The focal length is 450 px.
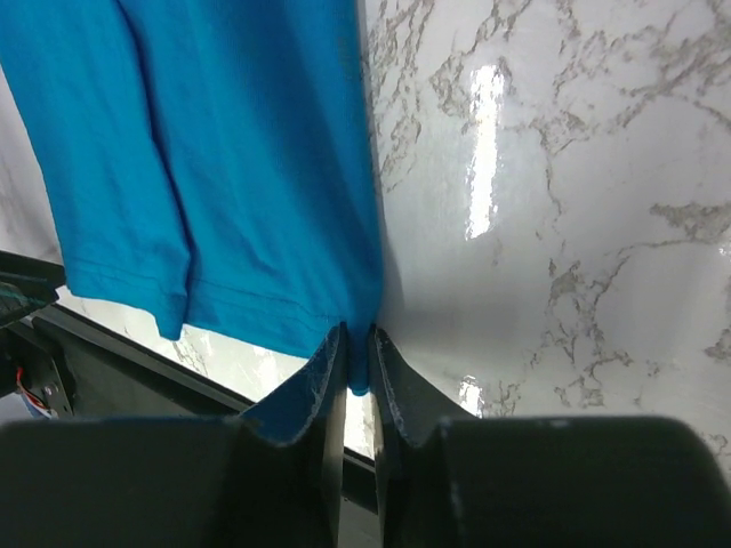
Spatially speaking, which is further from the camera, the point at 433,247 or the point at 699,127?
the point at 433,247

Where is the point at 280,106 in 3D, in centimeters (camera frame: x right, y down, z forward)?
(-2.5, -5.1, 13.4)

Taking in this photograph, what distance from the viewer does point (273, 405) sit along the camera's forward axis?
0.274 ft

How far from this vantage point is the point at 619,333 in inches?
4.27

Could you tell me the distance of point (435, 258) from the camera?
0.429ft

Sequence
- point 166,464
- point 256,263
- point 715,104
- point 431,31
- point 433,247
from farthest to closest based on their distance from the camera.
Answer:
point 256,263, point 433,247, point 431,31, point 715,104, point 166,464

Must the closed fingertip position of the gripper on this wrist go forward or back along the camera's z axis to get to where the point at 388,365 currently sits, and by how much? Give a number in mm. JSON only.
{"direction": "back", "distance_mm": 43}

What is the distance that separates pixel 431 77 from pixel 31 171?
271 millimetres

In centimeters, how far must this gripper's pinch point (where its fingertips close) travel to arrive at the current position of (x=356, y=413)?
4.3

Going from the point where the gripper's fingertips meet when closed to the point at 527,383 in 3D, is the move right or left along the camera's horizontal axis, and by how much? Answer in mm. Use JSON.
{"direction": "right", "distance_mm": 49}

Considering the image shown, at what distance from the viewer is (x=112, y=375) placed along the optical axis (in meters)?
0.30

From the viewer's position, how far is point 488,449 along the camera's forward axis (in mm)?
33

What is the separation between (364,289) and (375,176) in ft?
0.12

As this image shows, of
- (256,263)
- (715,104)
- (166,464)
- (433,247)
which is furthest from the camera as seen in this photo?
(256,263)

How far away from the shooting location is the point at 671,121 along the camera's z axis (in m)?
0.09

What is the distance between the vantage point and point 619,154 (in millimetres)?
96

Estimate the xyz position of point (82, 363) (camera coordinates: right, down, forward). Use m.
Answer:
(-0.205, 0.065, 0.324)

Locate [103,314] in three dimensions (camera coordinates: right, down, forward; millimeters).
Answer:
(-165, 25, 282)

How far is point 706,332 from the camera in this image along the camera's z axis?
0.10m

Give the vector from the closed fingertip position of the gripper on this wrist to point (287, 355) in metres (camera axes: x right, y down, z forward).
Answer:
(-0.030, 0.013, 0.039)

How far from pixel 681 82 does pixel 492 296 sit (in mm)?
64

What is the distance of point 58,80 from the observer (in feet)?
0.67

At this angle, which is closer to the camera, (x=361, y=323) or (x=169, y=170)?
(x=361, y=323)

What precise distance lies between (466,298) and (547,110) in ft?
0.18

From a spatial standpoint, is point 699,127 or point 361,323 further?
point 361,323

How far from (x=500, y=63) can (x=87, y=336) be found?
12.61 inches

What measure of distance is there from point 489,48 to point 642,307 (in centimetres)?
7.0
